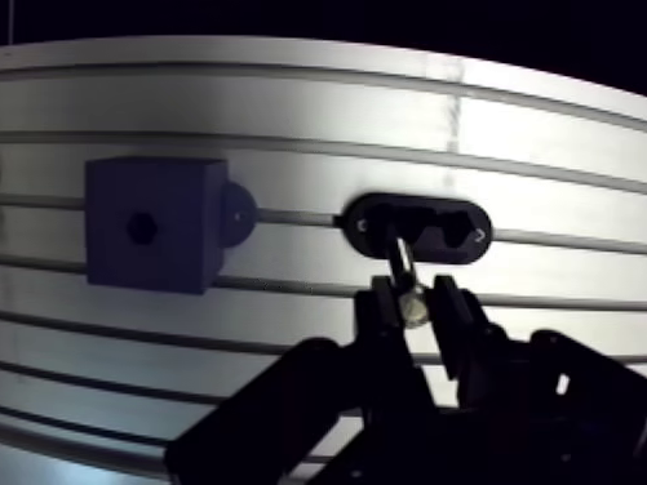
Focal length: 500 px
Measured from the camera, the point at 181,382 is 36.8 centimeters away.
The range from the camera to the bolt seen at 404,274 is 18.6 centimeters.
Along the camera's viewing axis, the point at 359,112 is 32.6 centimeters out.
